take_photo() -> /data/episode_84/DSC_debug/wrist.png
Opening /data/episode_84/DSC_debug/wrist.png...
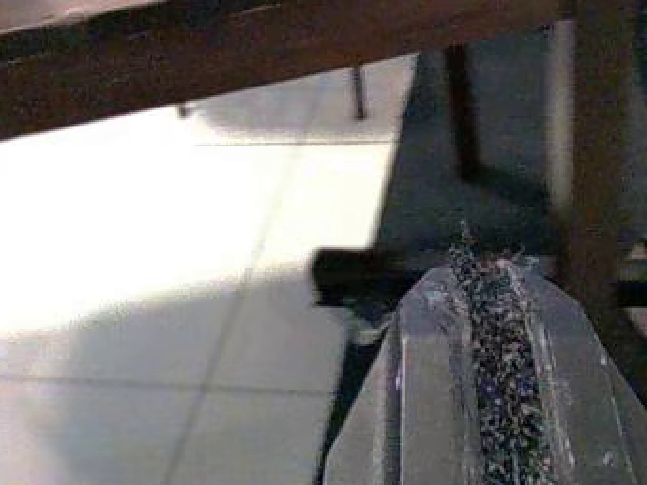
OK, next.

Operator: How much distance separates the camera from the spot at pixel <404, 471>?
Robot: roughly 0.070 meters
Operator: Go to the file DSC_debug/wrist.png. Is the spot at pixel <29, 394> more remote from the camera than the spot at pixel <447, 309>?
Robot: yes
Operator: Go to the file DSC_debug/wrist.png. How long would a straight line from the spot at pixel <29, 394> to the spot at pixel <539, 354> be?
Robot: roughly 1.181 meters
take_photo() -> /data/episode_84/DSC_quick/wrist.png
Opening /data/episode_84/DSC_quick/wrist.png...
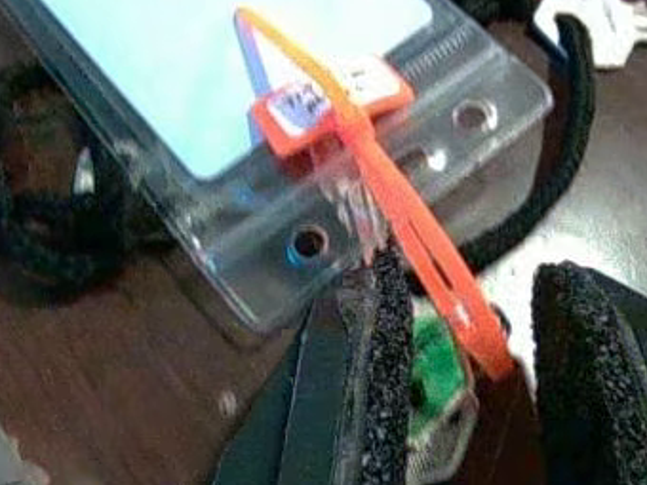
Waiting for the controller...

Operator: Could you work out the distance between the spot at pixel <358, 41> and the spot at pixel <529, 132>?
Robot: roughly 0.034 meters
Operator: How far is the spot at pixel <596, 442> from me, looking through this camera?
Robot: roughly 0.072 meters
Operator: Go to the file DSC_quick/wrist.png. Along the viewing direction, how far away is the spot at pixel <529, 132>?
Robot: roughly 0.133 meters
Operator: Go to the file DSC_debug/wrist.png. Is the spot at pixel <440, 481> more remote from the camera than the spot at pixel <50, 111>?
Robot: no
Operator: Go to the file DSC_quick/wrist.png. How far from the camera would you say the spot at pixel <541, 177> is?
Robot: roughly 0.129 meters
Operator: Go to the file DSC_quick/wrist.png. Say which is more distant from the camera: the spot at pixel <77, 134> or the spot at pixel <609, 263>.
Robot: the spot at pixel <77, 134>
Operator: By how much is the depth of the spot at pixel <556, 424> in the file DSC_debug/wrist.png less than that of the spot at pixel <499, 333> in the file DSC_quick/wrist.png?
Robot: 0.036 meters
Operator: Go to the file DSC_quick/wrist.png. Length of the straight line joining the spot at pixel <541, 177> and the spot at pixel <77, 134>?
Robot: roughly 0.083 meters
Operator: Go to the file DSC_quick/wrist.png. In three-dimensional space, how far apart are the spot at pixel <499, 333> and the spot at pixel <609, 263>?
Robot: roughly 0.026 meters
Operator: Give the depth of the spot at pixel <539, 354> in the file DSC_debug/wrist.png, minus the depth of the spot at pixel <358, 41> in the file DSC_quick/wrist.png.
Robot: -0.055 meters
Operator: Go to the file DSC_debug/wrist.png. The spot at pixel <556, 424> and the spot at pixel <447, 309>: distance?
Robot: roughly 0.020 meters
